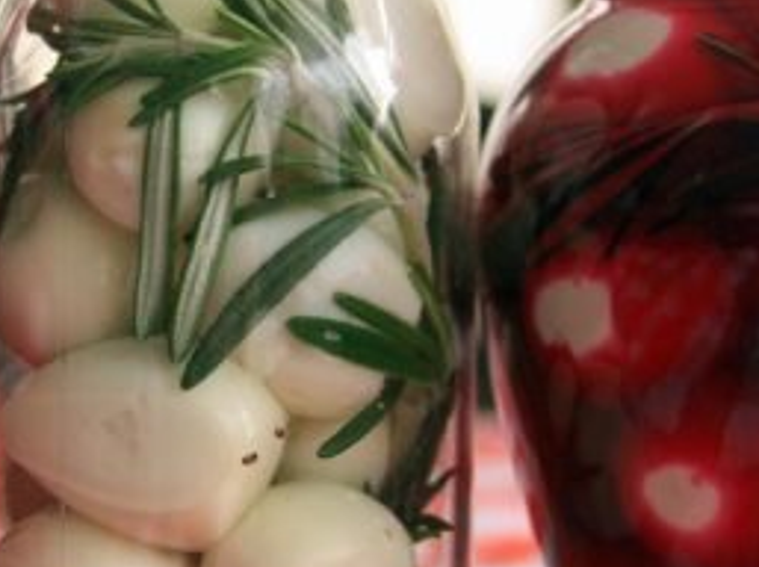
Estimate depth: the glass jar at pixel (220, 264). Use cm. 44.2 centimetres
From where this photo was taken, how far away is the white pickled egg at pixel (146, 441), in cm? 43.9 centimetres
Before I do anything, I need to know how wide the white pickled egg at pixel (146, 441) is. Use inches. 1.0 inches
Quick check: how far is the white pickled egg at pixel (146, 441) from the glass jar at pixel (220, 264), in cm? 2.4 centimetres
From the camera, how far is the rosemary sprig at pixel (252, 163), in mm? 445 millimetres
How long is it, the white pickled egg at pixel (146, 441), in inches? 1.4 inches
